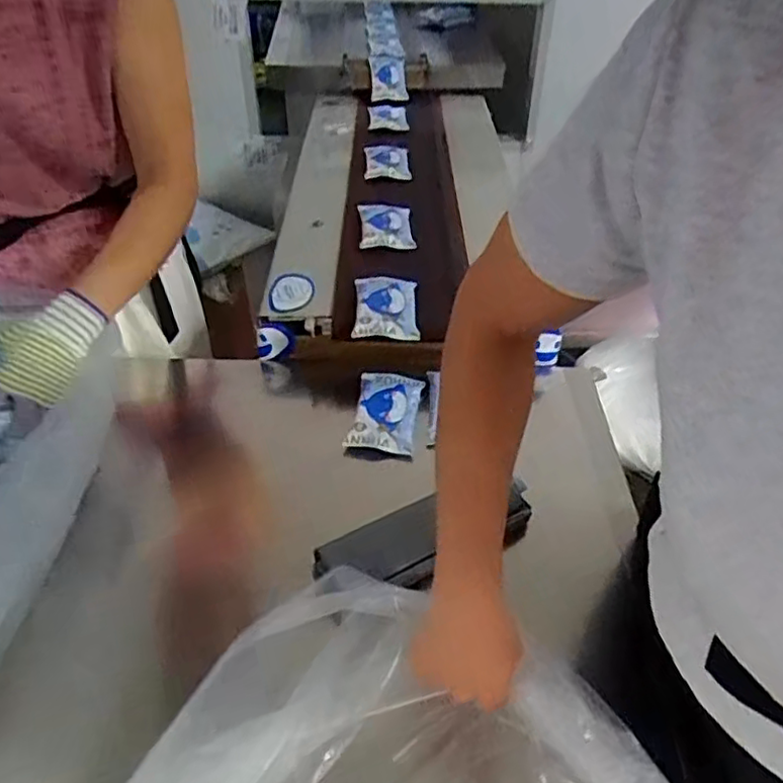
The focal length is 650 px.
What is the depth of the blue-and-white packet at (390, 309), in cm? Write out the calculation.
Opposite edges: (350, 334), (420, 334)
Actual size ≈ 9.7 cm
Size in the image = 420 - 350 = 70 px
Depth = focal length * actual size / size in the image = 650 * 9.7 / 70 = 90.1 cm
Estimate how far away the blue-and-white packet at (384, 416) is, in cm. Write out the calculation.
Opposite edges: (392, 373), (377, 455)
Actual size ≈ 10.9 cm
Size in the image = sqrt((392 - 377)^2 + (455 - 373)^2) = 83 px
Depth = focal length * actual size / size in the image = 650 * 10.9 / 83 = 85.4 cm
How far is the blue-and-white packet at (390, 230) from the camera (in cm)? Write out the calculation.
Opposite edges: (359, 243), (416, 243)
Actual size ≈ 9.6 cm
Size in the image = 416 - 359 = 57 px
Depth = focal length * actual size / size in the image = 650 * 9.6 / 57 = 109.5 cm
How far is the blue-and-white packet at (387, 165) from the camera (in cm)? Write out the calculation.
Opposite edges: (364, 174), (411, 174)
Actual size ≈ 9.6 cm
Size in the image = 411 - 364 = 47 px
Depth = focal length * actual size / size in the image = 650 * 9.6 / 47 = 132.8 cm
